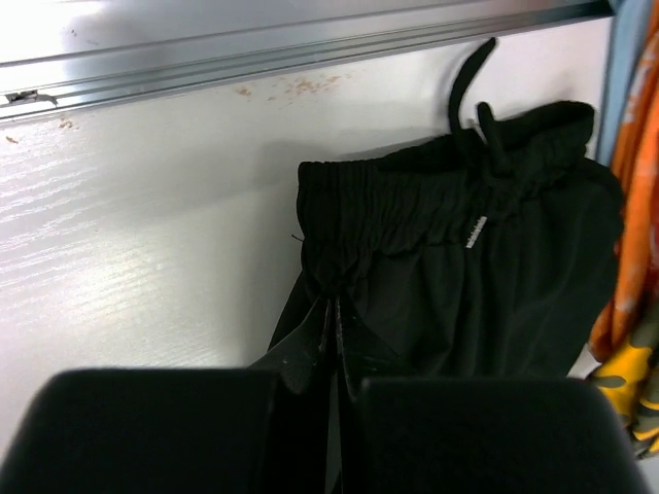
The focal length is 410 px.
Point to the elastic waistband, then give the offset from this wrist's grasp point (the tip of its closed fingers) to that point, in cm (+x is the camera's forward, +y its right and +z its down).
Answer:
(412, 201), offset (6.5, 4.3, -4.4)

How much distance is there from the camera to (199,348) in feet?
0.682

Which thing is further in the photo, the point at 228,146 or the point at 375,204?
the point at 375,204

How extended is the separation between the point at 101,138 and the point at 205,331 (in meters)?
0.103

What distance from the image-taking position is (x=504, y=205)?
0.790 ft

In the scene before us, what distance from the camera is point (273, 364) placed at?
0.081 meters

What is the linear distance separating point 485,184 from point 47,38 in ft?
0.691

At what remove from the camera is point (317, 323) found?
0.358ft

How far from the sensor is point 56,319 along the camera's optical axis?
170 millimetres

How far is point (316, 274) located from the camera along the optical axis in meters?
0.202

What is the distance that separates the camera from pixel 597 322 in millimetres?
354

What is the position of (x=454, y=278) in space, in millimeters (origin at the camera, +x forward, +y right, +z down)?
(240, 71, 18)

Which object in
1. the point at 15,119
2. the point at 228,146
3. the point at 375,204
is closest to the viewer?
the point at 15,119

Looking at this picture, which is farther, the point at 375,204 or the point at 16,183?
the point at 375,204

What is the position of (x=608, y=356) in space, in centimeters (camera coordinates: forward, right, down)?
(34.9, 23.9, 9.5)

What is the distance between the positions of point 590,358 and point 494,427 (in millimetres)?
434

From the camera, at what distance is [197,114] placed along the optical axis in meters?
0.168

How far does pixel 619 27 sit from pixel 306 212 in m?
0.249
